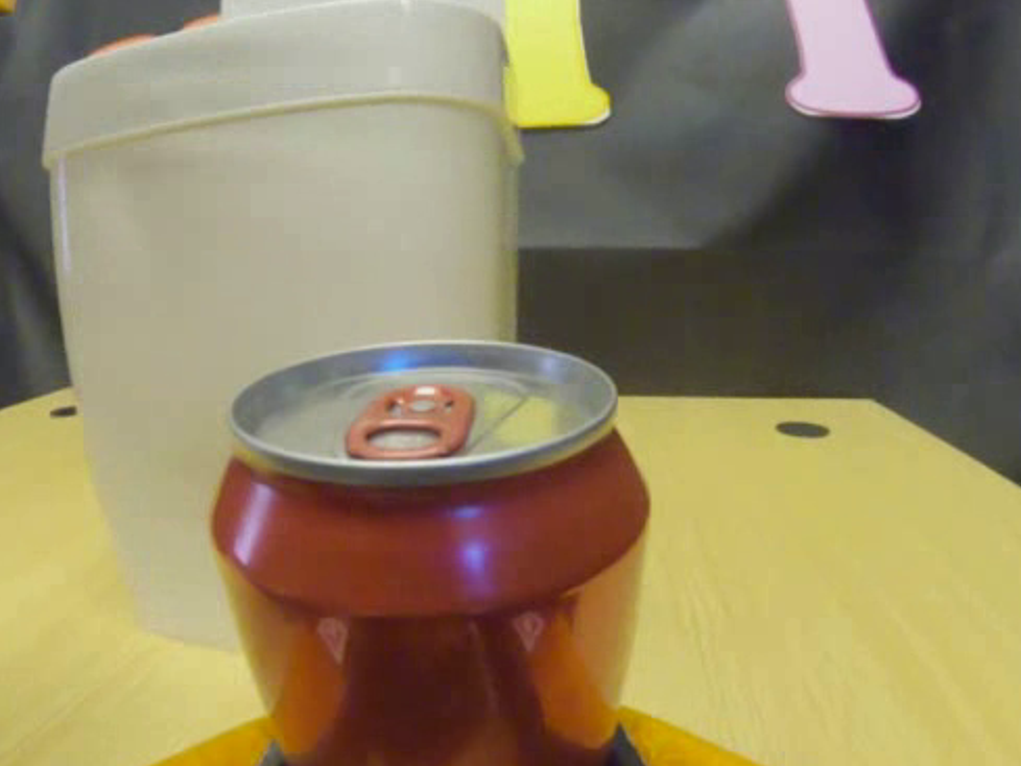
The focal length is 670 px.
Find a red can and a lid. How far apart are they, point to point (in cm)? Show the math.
Red can: pixel (426, 522), depth ≈ 7.6 cm
Lid: pixel (410, 414), depth ≈ 9.2 cm
Difference in the image plane ≈ 1.5 cm
Depth difference = 9.2 - 7.6 = 1.6 cm
Total distance = sqrt(difference in the image plane^2 + depth difference^2) = sqrt(1.5^2 + 1.6^2) = 2.2 cm
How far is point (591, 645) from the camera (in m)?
0.087
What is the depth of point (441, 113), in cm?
21.1
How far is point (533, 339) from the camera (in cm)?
76.7
